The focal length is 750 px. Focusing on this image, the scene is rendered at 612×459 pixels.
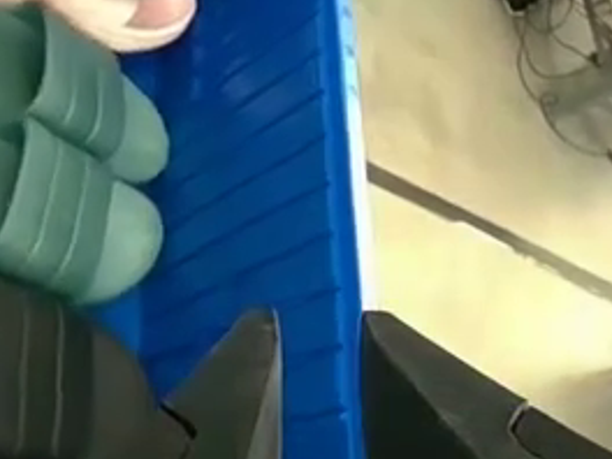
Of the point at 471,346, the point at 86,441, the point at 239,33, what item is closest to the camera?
the point at 86,441

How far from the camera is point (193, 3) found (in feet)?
1.86

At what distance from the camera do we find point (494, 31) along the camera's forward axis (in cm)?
324.5

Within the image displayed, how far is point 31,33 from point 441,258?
6.498 feet

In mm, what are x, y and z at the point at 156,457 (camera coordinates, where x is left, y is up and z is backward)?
(13, -20, -65)

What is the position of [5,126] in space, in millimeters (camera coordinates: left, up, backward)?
(179, 62, -438)

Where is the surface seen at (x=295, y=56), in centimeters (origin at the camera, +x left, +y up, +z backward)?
(0.7, 11.3, -49.0)

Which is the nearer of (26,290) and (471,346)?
(26,290)

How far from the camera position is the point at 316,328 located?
0.42 meters

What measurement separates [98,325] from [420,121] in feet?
7.31

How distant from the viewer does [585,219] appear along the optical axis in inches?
124.38

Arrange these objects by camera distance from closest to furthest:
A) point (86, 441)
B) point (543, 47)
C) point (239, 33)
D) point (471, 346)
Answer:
point (86, 441)
point (239, 33)
point (471, 346)
point (543, 47)

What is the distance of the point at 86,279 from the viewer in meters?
0.44

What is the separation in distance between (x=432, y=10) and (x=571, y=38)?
982mm

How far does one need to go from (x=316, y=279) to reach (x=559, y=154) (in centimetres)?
302.0

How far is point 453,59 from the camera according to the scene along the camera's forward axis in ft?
9.55

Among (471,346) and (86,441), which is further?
(471,346)

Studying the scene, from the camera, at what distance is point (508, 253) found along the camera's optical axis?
2644mm

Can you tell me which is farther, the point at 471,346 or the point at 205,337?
the point at 471,346

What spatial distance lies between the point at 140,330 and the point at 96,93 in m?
0.16

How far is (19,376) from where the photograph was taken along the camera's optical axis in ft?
1.26

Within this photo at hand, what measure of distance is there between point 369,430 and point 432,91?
269.3cm

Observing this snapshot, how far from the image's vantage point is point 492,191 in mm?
2727
